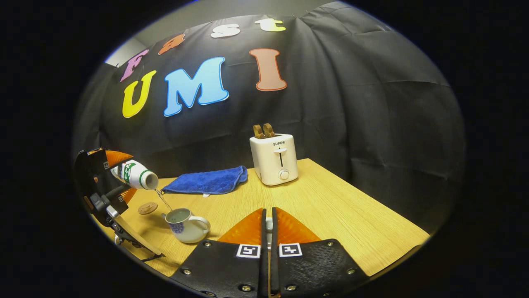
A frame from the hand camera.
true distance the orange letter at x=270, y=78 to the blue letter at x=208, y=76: 0.330 metres
